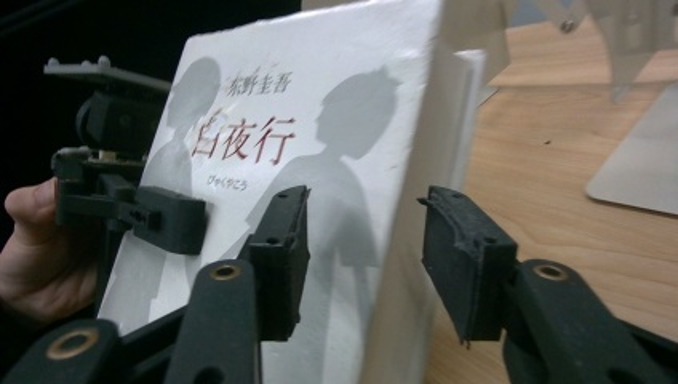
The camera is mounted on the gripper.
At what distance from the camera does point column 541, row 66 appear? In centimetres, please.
From where the picture was taken, point column 541, row 66 is about 36 cm away.
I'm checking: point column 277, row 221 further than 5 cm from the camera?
Yes.
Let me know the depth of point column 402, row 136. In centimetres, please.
The distance between the camera and point column 402, row 136 comes out to 10 cm.
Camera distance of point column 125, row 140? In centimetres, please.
The z-distance from the camera to point column 125, row 140 is 22 cm.
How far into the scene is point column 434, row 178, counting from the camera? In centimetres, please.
Measured from the camera, point column 434, row 178 is 10 cm away.
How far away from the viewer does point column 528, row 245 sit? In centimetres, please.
From the look of it, point column 528, row 245 is 20 cm from the camera.
